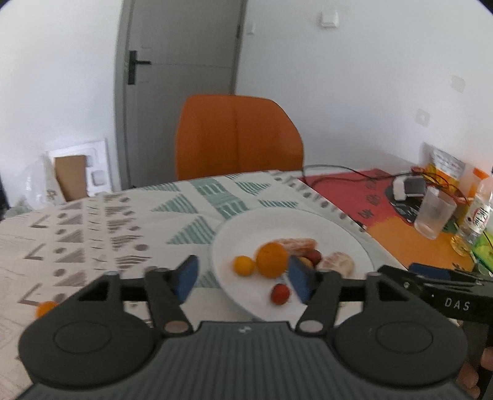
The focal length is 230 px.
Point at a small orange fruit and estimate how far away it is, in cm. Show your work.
Position in the image: (273, 256)
Edge pixels: (268, 278), (274, 242)
Apparent size = √((274 - 268)² + (278 - 242)²) = 36 px
Actual size ≈ 4.3 cm
Depth = focal length · actual size / apparent size = 230 · 4.3 / 36 = 27.5 cm
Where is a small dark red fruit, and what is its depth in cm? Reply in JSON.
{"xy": [279, 295], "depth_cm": 22.8}
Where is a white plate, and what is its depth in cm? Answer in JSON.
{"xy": [245, 232], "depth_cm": 31.1}
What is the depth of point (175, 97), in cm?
141.2
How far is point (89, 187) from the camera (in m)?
1.348
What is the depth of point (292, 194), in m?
0.471
